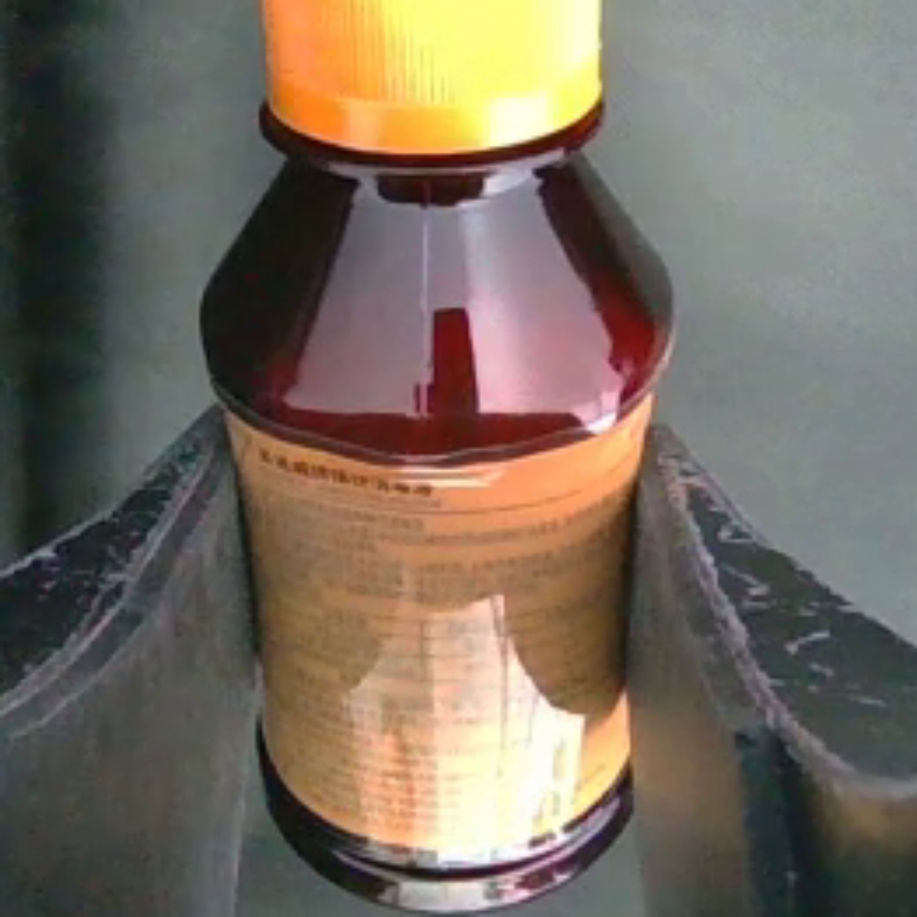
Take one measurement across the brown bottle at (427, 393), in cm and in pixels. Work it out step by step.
True size ≈ 3.8 cm
Edges: (218, 393), (649, 393)
Apparent size = 649 - 218 = 431 px
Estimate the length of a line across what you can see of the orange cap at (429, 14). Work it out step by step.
True size ≈ 2.8 cm
Edges: (264, 14), (600, 14)
Apparent size = 600 - 264 = 336 px
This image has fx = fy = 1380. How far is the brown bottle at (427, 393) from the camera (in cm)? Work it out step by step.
Distance = focal length * true size / apparent size = 1380 * 3.8 / 431 = 12.2 cm
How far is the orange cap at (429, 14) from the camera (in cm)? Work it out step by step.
Distance = focal length * true size / apparent size = 1380 * 2.8 / 336 = 11.5 cm
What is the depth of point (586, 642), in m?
0.132
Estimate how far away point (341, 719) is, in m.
0.131
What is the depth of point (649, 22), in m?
0.179
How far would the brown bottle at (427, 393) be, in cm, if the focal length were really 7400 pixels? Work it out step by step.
Distance = focal length * true size / apparent size = 7400 * 3.8 / 431 = 65.2 cm
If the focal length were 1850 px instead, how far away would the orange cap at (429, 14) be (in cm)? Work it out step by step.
Distance = focal length * true size / apparent size = 1850 * 2.8 / 336 = 15.4 cm
